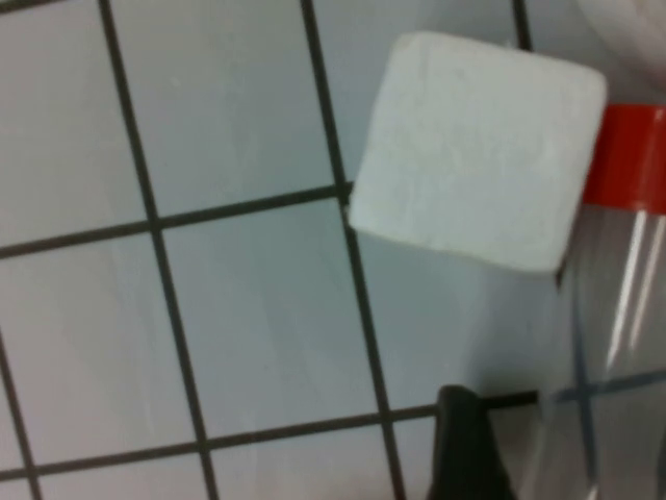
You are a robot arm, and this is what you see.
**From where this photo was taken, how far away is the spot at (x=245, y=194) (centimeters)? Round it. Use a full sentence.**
The photo places the spot at (x=245, y=194) at a depth of 14 cm.

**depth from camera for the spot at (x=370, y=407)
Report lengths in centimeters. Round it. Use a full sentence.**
The spot at (x=370, y=407) is at a depth of 14 cm.

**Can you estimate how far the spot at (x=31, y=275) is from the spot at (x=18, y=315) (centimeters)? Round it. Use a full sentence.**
The segment joining the spot at (x=18, y=315) and the spot at (x=31, y=275) has a length of 1 cm.

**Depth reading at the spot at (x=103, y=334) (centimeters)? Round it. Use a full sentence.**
Along the camera's viewing axis, the spot at (x=103, y=334) is 14 cm out.

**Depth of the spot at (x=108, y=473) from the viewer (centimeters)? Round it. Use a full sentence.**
The spot at (x=108, y=473) lies at roughly 15 cm from the camera.

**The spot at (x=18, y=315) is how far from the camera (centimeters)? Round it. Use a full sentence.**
The camera depth at the spot at (x=18, y=315) is 14 cm.

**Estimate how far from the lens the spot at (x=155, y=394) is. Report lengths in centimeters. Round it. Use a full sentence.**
The camera depth at the spot at (x=155, y=394) is 14 cm.

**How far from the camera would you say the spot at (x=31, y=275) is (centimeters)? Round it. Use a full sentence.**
The distance from the camera to the spot at (x=31, y=275) comes out to 14 cm.

